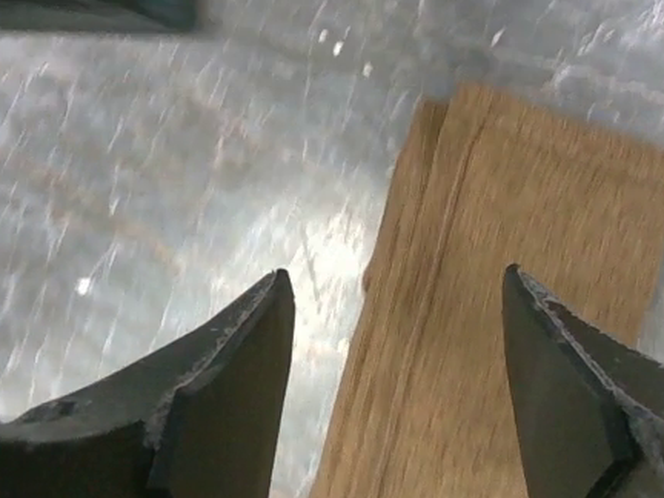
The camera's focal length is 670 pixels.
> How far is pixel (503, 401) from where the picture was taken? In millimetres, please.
~197 mm
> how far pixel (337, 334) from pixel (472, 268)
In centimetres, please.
~5.4 cm
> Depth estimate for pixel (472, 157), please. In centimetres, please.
~21.4 cm
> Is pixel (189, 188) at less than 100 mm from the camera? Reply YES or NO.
NO
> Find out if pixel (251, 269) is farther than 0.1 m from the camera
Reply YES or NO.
YES
